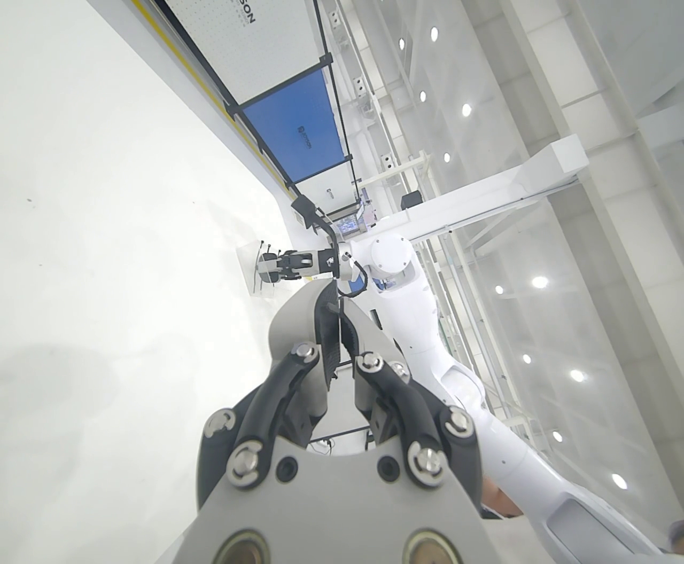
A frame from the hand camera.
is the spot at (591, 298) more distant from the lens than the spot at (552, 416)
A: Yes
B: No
B: No
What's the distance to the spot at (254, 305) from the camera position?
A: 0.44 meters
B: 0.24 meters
A: 0.44 meters
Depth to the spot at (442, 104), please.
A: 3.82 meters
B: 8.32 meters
A: 3.82 meters
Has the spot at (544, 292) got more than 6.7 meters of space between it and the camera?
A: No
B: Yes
A: No
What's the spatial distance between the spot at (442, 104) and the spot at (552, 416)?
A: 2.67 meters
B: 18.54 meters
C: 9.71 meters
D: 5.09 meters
D: 5.09 meters
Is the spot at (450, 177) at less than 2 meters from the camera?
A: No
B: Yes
A: No
